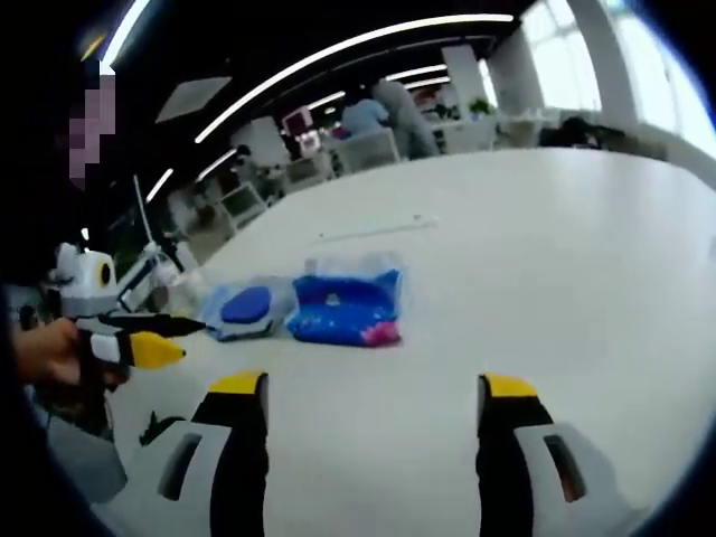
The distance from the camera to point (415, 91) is 409.2 centimeters.
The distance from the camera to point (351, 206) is 58.4 centimeters.
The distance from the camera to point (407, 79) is 401.3 centimeters.
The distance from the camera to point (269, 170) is 328.0 centimeters.
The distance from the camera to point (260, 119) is 408.9 centimeters.
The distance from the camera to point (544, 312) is 17.5 centimeters.
